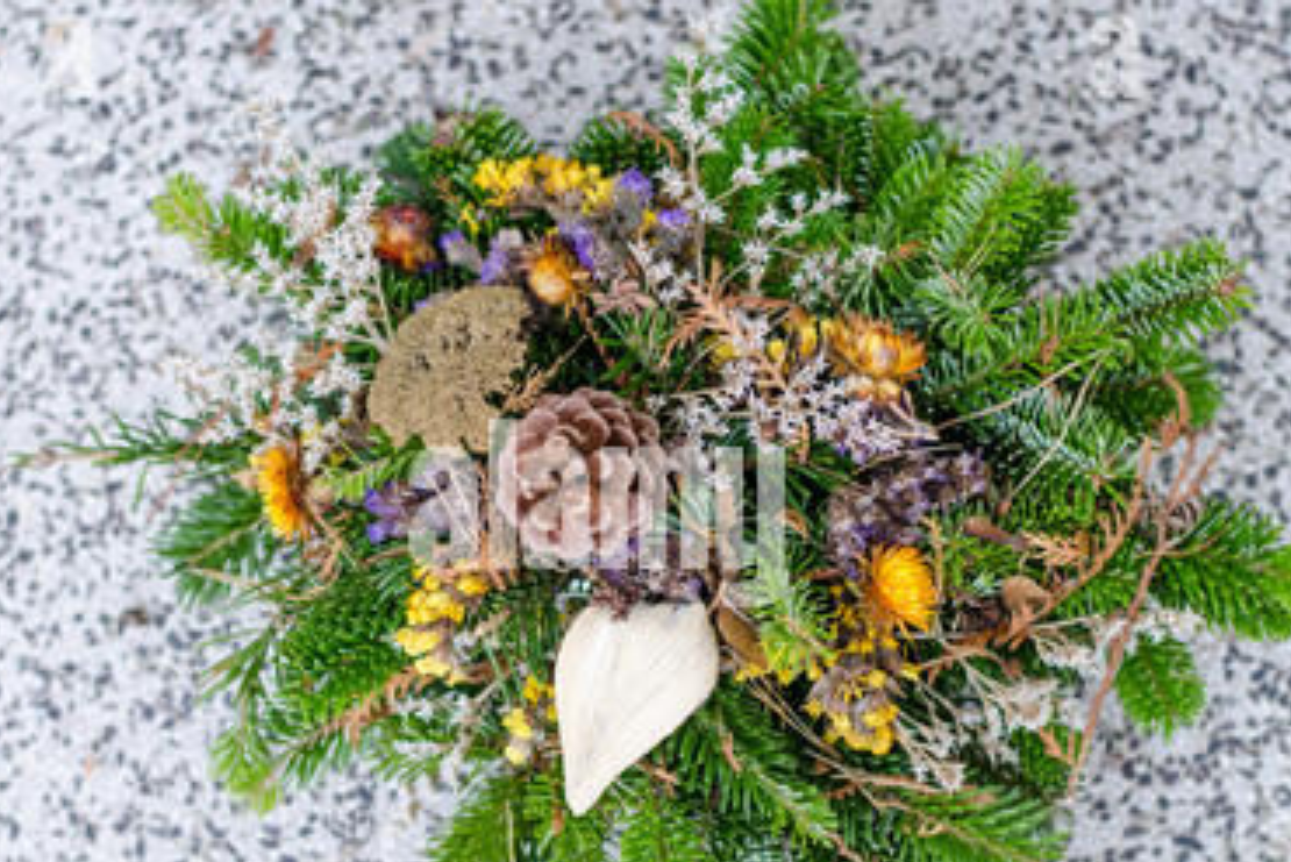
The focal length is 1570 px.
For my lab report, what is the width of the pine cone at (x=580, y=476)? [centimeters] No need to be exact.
5 centimeters
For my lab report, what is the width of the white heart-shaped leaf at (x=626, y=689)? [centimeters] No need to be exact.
4 centimeters
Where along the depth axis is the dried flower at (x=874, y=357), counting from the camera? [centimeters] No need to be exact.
48 centimeters
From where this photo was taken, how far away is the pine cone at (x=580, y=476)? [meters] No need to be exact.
0.46 meters
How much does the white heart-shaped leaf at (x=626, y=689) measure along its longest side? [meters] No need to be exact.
0.07 meters
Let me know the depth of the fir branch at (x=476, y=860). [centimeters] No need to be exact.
52 centimeters
